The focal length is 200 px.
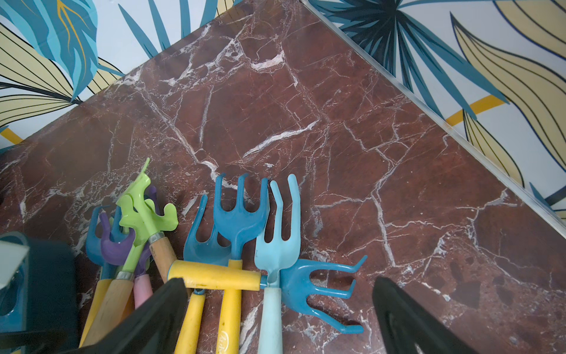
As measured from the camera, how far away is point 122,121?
1.282 feet

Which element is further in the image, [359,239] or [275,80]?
[275,80]

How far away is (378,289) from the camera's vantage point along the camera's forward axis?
0.301ft

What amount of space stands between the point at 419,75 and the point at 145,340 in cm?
42.9

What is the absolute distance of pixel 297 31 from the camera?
0.386 meters

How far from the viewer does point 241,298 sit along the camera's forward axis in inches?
9.94

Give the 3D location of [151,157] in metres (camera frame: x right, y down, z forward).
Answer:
(-0.221, -0.027, 0.349)

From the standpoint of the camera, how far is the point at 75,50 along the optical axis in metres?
0.370

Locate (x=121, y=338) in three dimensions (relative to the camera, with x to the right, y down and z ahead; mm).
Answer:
(-48, 47, 61)

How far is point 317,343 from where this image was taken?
223 mm

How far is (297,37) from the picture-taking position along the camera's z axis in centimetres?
38.0

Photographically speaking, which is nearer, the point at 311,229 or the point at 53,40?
the point at 311,229

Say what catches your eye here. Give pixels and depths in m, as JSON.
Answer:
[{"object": "blue bent-tined rake", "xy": [315, 291], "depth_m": 0.219}]

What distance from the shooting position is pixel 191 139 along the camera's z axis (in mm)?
346

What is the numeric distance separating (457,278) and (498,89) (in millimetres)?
217

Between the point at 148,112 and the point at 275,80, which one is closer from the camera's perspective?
the point at 275,80

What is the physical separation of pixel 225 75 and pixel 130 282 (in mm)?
338

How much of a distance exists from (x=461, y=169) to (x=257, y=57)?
1.199 ft
